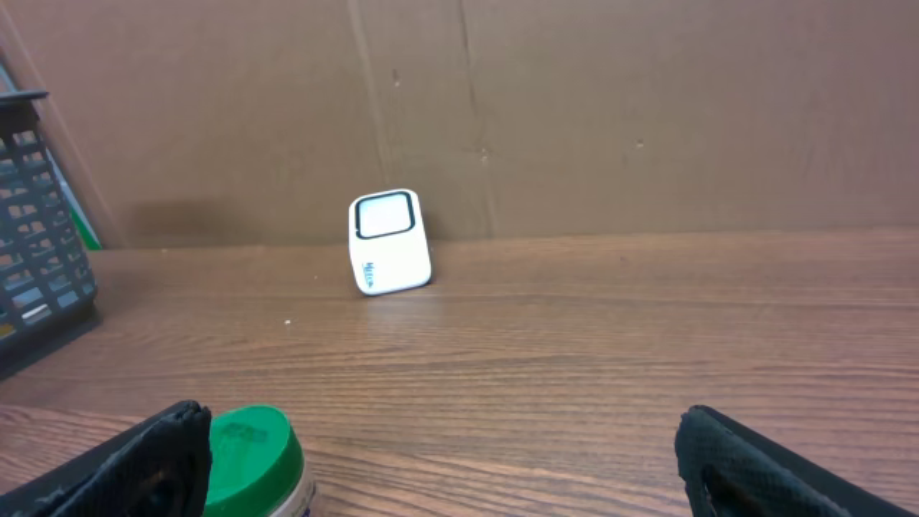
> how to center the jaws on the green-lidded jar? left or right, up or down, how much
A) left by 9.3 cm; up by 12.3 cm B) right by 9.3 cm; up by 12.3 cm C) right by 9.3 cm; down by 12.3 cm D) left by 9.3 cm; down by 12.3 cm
D
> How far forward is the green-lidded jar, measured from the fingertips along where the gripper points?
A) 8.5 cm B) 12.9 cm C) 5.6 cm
A
